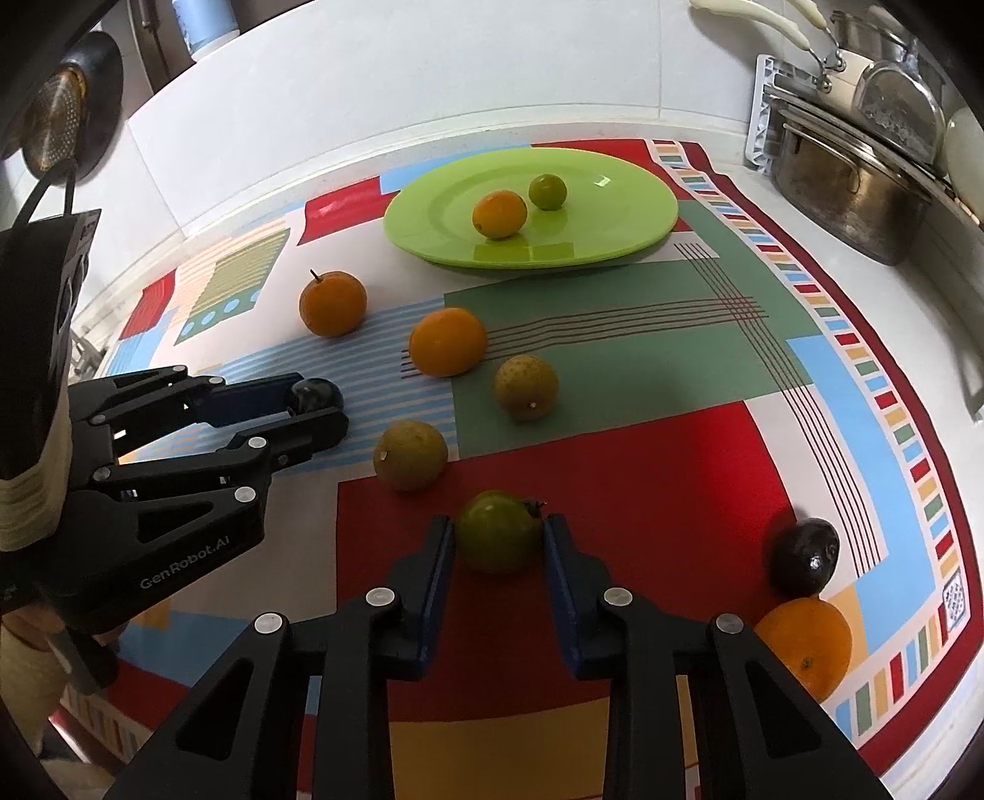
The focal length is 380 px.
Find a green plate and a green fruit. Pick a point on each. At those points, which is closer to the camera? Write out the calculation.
Green plate: at (615, 228), depth ≈ 21.4 cm
Green fruit: at (500, 539), depth ≈ 10.8 cm
Depths: 10.8 < 21.4
Closer to the camera: green fruit
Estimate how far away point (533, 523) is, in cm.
11.3
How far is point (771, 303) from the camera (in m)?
0.181
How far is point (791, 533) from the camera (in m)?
0.100
